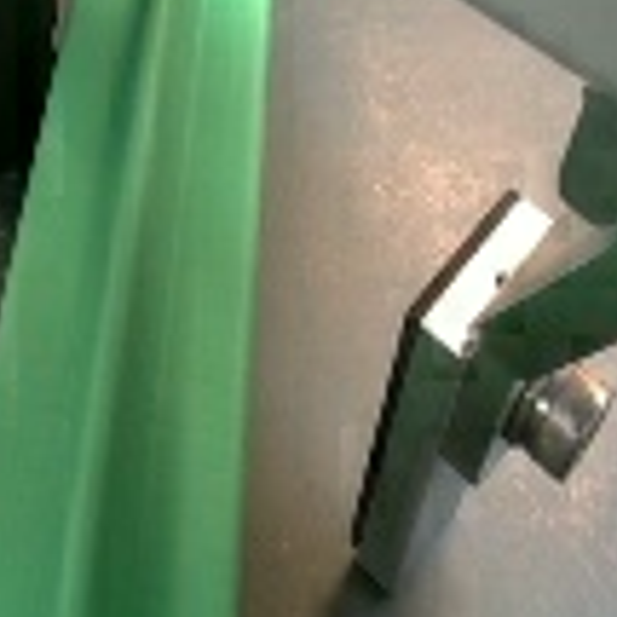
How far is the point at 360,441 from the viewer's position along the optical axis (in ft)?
0.473

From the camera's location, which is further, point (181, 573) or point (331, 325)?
point (331, 325)

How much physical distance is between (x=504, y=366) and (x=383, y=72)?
10.3 cm

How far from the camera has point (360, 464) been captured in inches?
5.58

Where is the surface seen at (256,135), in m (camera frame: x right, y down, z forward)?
(-0.008, -0.020, 0.142)

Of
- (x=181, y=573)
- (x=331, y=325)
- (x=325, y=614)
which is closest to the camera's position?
(x=181, y=573)

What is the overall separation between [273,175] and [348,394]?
41 mm

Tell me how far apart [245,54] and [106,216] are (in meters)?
0.039

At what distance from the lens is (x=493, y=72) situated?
199 mm

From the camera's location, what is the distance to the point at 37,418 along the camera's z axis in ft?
0.350

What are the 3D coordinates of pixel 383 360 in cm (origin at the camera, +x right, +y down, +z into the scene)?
(1.2, 0.7, 15.4)

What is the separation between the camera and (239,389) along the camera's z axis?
0.382ft

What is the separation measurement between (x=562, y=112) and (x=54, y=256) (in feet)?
0.371

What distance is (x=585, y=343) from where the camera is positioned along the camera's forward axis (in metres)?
0.095

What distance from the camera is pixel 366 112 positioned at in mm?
187

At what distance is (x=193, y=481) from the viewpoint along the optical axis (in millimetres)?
107

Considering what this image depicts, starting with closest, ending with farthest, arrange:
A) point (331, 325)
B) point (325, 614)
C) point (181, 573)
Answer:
1. point (181, 573)
2. point (325, 614)
3. point (331, 325)

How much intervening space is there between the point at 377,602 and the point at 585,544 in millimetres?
33

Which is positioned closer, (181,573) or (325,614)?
(181,573)

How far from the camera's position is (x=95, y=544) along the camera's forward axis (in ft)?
0.309

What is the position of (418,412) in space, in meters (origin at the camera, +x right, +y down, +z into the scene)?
(0.012, 0.009, 0.108)
